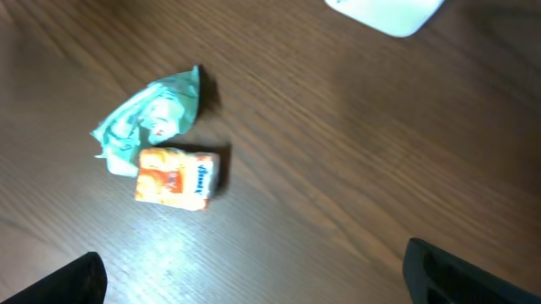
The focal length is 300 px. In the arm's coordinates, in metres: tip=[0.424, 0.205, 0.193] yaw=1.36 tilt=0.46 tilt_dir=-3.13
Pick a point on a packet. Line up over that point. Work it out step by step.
Packet: at (178, 173)
Going straight down, the gripper lands at: (268, 203)
Offset right in the image ≈ -0.081 m
Offset up in the image ≈ 0.029 m
Image right, in the arm's axes = (cos(yaw), sin(yaw)) = (cos(1.36), sin(1.36)) = (0.209, 0.978)
Image up, in the arm's axes = (-sin(yaw), cos(yaw)) = (-0.978, 0.209)
Move = offset right × image right + offset up × image up = -0.081 × (0.209, 0.978) + 0.029 × (-0.978, 0.209) = (-0.045, -0.073) m
Goal = tip + move = (0.424, 0.205) + (-0.045, -0.073) = (0.379, 0.132) m
Length of the move = √((-0.045)² + (-0.073)²) = 0.086 m
Lined up before moving (within 0.02 m)? 0.086 ≥ 0.02, so no
